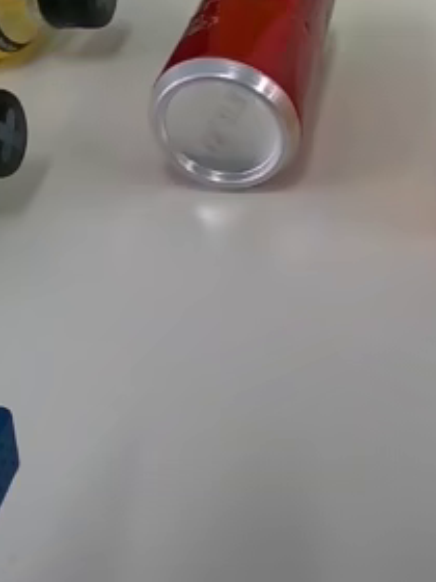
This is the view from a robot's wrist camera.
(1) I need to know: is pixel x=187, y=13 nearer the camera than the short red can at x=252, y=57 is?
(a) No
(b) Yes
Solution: (a)
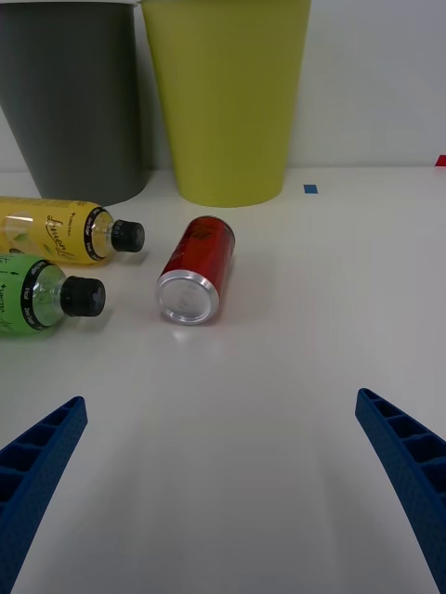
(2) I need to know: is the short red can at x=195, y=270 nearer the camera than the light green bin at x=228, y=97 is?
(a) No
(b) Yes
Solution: (b)
